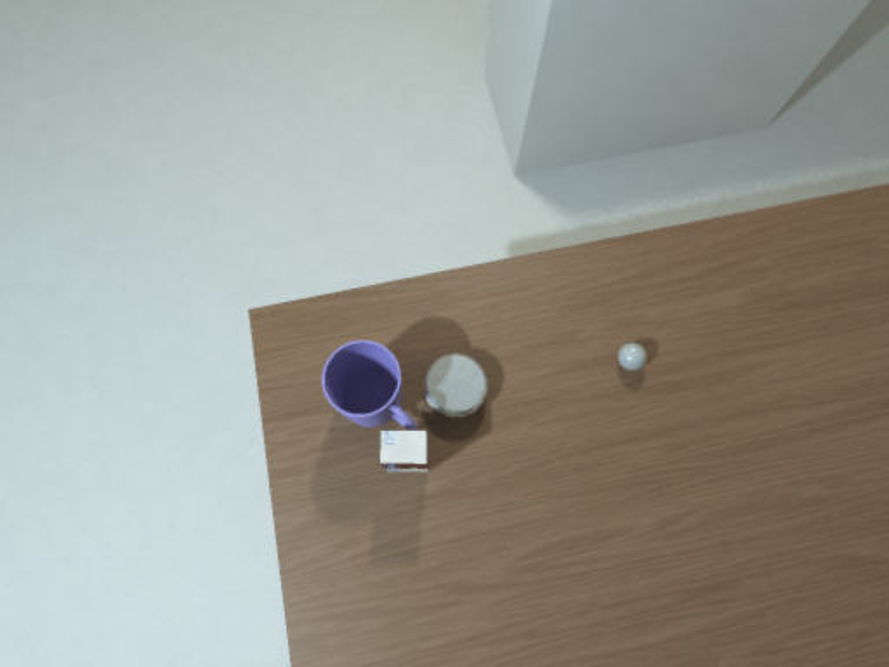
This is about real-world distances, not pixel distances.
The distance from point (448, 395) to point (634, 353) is 260 mm.
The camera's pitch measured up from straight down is 18 deg.
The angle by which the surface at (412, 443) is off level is 0 deg.
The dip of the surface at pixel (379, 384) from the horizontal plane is 0 deg.
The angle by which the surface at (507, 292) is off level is 0 deg.
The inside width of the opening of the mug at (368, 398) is 89 mm.
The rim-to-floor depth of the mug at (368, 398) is 109 mm.
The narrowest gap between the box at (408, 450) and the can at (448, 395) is 40 mm.
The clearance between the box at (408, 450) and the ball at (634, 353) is 287 mm.
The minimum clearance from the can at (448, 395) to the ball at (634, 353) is 189 mm.
